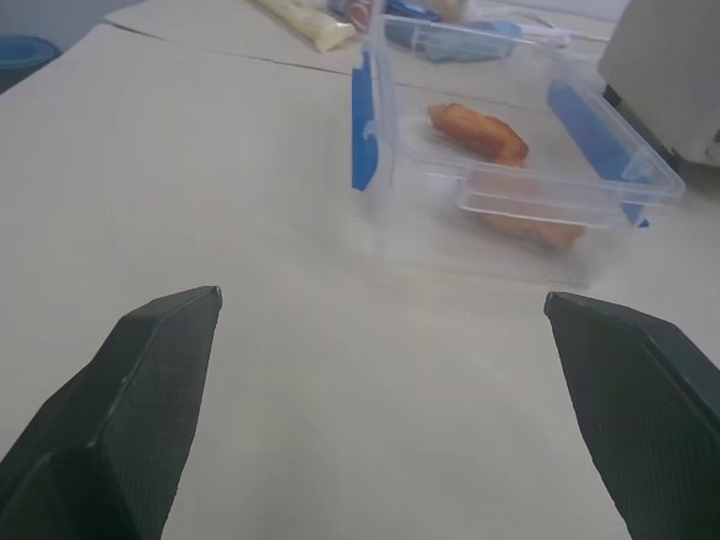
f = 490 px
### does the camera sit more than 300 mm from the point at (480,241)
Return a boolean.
False

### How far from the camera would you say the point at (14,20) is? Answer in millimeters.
886 mm.

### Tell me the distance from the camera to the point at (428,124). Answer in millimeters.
327 mm.

